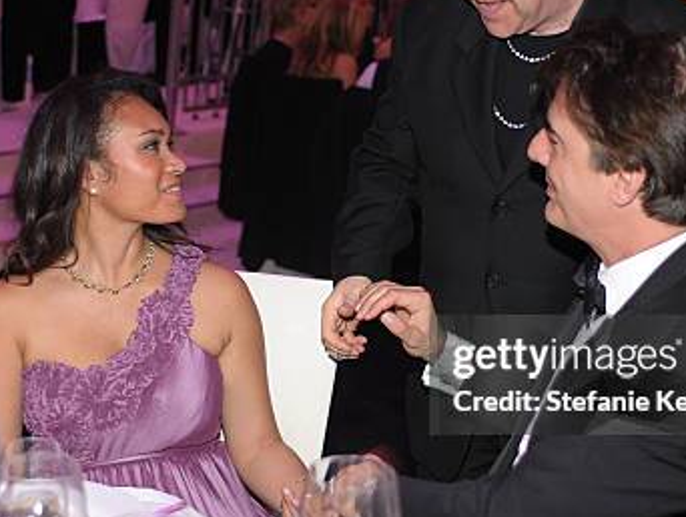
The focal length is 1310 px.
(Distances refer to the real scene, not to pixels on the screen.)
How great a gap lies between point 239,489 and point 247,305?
1.13 feet

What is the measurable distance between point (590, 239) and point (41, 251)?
1.09 meters

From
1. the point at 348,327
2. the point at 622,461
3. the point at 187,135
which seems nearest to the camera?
the point at 622,461

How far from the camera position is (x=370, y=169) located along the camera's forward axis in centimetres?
283

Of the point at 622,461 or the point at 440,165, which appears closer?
the point at 622,461

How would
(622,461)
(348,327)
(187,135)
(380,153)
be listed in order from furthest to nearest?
(187,135)
(380,153)
(348,327)
(622,461)

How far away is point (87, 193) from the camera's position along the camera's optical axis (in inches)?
95.5

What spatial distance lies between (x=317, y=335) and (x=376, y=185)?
0.40m

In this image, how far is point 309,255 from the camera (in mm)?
6281

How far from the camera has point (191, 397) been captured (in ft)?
7.93

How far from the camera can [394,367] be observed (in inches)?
217

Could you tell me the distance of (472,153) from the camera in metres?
2.61

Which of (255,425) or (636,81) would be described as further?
(255,425)

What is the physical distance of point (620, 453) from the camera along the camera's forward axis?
1602mm

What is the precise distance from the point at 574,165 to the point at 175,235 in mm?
1042

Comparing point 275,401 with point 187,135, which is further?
point 187,135

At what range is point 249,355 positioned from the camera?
96.9 inches

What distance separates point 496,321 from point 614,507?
1007mm

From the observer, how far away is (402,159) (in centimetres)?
279

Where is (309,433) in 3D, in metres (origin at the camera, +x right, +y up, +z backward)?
(-0.07, -0.35, -2.59)

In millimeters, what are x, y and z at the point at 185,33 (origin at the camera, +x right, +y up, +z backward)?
(-1053, 1509, -8677)

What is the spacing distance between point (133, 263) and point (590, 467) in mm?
1162

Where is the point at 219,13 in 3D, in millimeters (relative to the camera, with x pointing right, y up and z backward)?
(-878, 1749, -9236)
